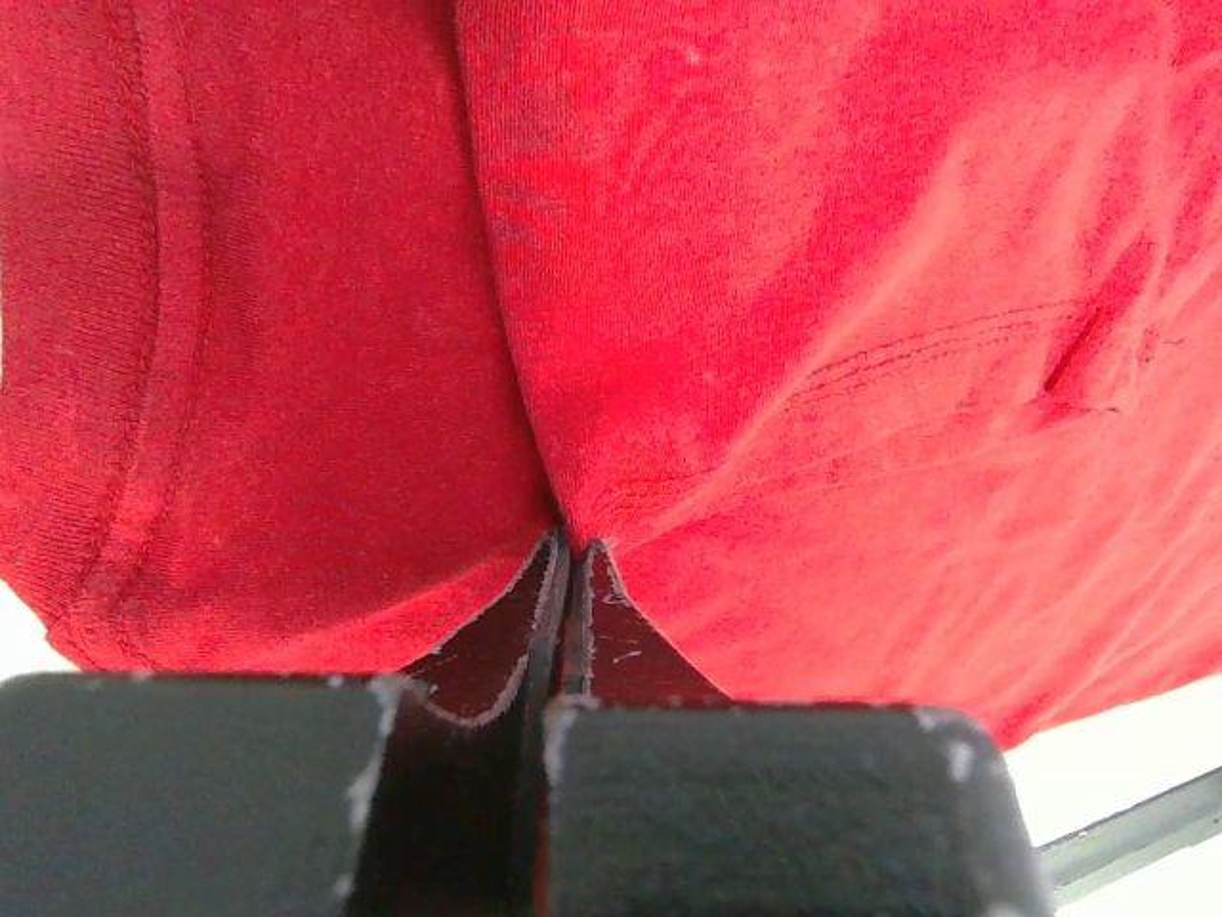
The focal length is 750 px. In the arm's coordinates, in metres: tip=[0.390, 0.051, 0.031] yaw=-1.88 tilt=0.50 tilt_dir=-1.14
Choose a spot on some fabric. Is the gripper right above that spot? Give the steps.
Fabric: at (583, 488)
Where the gripper would land: (557, 514)
Gap right in the picture ≈ 0.005 m
Gap up in the picture ≈ 0.007 m
Picture right, in the arm's axes = (cos(yaw), sin(yaw)) = (cos(-1.88), sin(-1.88)) = (-0.304, -0.953)
Picture up, in the arm's axes = (-sin(yaw), cos(yaw)) = (0.953, -0.304)
Move = gap right * picture right + gap up * picture up = 0.005 * (-0.304, -0.953) + 0.007 * (0.953, -0.304) = (0.005, -0.007) m
Target = tip + move = (0.390, 0.051) + (0.005, -0.007) = (0.395, 0.044) m
Distance to move = sqrt(0.005^2 + (-0.007)^2) = 0.009 m
Lined up (within 0.02 m)? 0.009 < 0.02, so yes
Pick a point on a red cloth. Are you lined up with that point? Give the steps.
Red cloth: at (764, 287)
Where the gripper would land: (557, 514)
Gap right in the picture ≈ 0.045 m
Gap up in the picture ≈ 0.045 m
Picture right, in the arm's axes = (cos(yaw), sin(yaw)) = (cos(-1.88), sin(-1.88)) = (-0.304, -0.953)
Picture up, in the arm's axes = (-sin(yaw), cos(yaw)) = (0.953, -0.304)
Move = gap right * picture right + gap up * picture up = 0.045 * (-0.304, -0.953) + 0.045 * (0.953, -0.304) = (0.029, -0.057) m
Target = tip + move = (0.390, 0.051) + (0.029, -0.057) = (0.419, -0.006) m
Distance to move = sqrt(0.029^2 + (-0.057)^2) = 0.064 m
Lined up (within 0.02 m)? 0.064 >= 0.02, so no
